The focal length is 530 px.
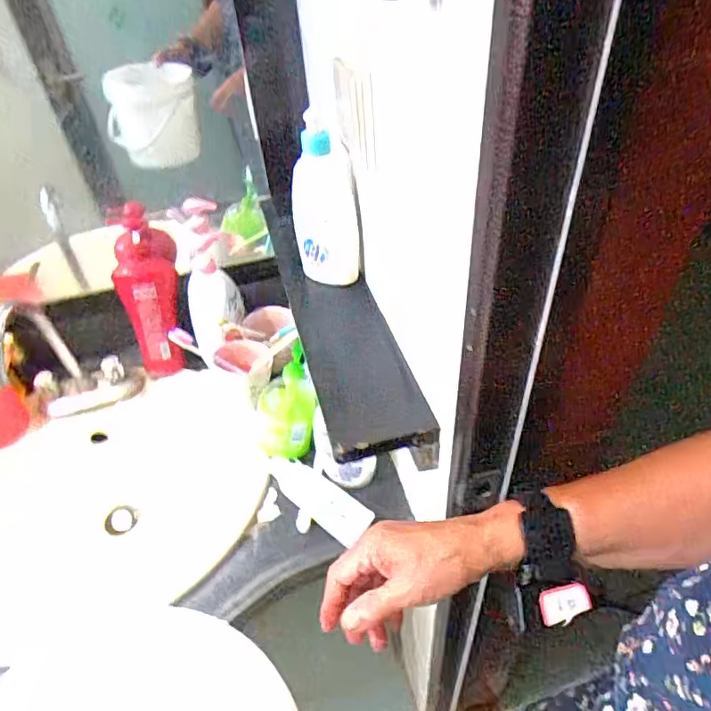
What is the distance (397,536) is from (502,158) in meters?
0.276

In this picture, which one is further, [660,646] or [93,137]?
[93,137]

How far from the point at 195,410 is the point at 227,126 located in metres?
0.776

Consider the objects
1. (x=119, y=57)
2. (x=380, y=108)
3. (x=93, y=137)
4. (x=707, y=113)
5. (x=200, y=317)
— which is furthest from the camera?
(x=93, y=137)

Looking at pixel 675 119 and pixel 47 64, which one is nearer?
pixel 675 119

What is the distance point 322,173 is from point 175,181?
1.075 metres

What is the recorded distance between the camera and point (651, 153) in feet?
0.932

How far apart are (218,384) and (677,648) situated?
2.315 ft

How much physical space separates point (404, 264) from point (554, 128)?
31.1 centimetres

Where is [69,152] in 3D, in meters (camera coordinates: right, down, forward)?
(-0.935, -0.662, 1.725)

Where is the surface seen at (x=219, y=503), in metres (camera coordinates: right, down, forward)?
(-0.242, 0.265, 0.942)

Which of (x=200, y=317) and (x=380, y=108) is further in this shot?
(x=200, y=317)

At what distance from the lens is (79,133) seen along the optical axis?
1655mm

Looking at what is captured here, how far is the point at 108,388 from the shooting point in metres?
0.864

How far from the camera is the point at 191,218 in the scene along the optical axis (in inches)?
35.26

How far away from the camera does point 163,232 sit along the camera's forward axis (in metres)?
0.916

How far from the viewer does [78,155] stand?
171.2 centimetres

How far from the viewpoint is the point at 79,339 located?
0.898 meters

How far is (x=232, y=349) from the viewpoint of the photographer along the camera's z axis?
0.848 meters

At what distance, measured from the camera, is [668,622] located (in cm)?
27.4

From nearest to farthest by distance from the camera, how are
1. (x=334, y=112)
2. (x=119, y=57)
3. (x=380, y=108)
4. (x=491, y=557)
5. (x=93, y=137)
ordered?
(x=491, y=557) < (x=380, y=108) < (x=334, y=112) < (x=119, y=57) < (x=93, y=137)

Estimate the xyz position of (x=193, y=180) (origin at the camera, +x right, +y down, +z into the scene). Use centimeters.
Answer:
(-45.5, -49.3, 148.7)

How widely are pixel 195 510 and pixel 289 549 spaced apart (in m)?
0.302
